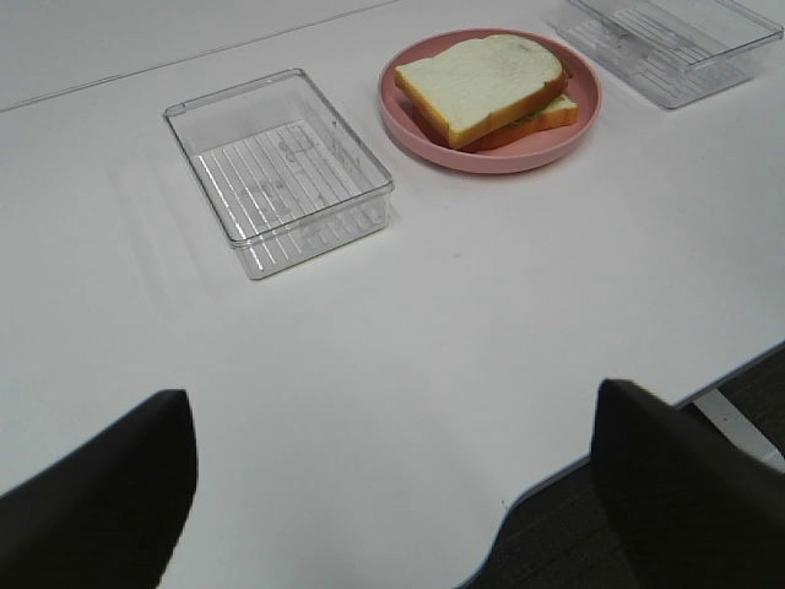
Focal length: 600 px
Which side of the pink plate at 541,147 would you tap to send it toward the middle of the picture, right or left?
right
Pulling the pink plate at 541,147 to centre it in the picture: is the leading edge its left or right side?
left
